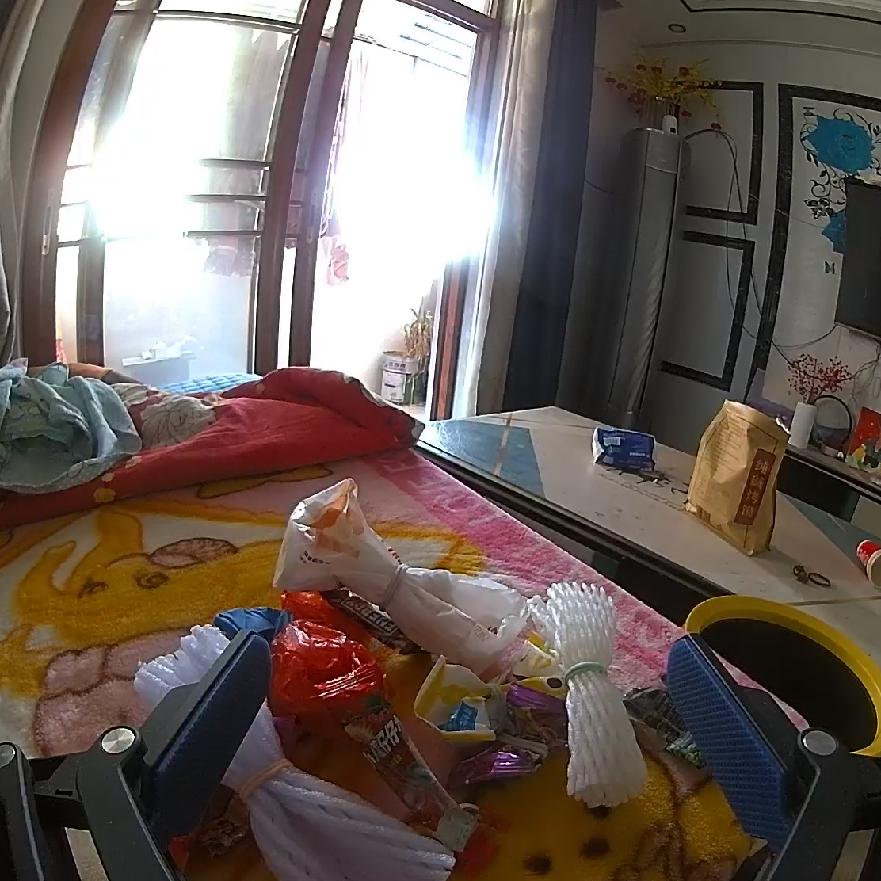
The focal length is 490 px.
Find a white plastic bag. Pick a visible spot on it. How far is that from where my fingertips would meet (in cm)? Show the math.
Where the fingertips would meet: pixel (469, 631), depth: about 13.1 cm
White plastic bag: pixel (463, 618), depth: about 26.8 cm
Ahead = object depth - fingertip depth = 26.8 - 13.1 = 13.7 cm
Right of the fingertips: about -0.4 cm
Down from the fingertips: about 2.9 cm
Distance = sqrt(ahead^2 + right^2 + down^2) = sqrt(13.7^2 + (-0.4)^2 + 2.9^2) = 14.0 cm
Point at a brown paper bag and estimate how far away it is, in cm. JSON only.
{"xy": [741, 446], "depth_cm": 78.4}
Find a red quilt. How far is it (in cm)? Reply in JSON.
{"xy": [296, 417], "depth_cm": 58.2}
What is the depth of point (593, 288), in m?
2.15
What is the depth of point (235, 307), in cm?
146.6
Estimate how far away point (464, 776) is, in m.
0.21
